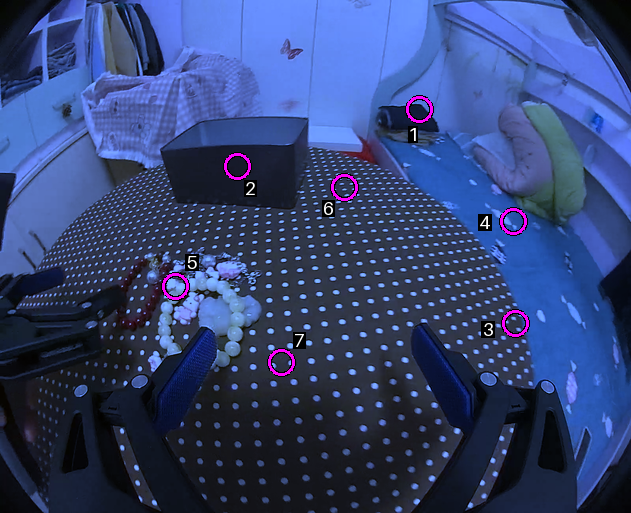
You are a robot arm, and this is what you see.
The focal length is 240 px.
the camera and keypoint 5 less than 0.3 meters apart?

yep

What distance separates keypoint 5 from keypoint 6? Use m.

0.203 meters

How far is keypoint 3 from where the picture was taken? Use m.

0.153 meters

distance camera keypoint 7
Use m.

0.139 meters

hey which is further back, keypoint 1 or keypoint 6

keypoint 1

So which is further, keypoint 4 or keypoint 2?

keypoint 4

